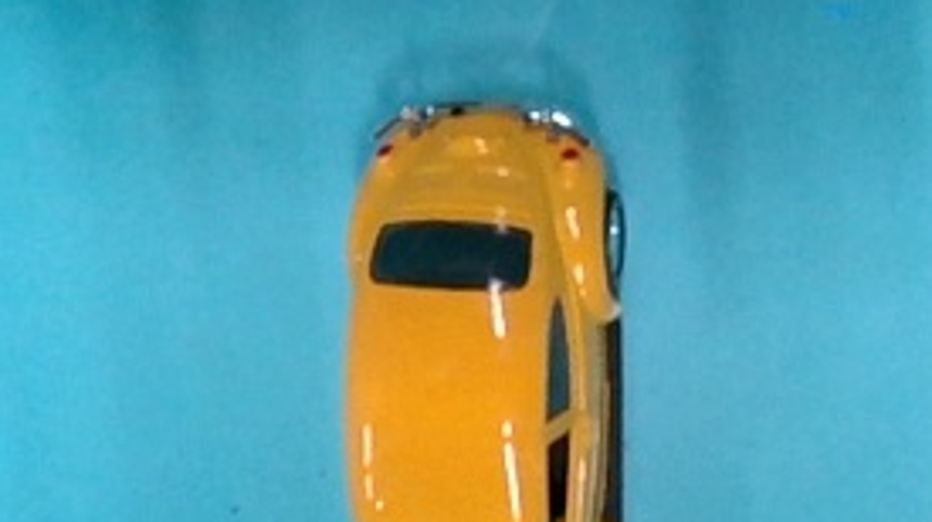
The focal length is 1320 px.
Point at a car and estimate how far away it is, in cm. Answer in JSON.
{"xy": [489, 232], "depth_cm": 21.0}
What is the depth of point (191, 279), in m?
0.257
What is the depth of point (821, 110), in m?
0.221
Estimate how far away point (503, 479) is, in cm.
21.2
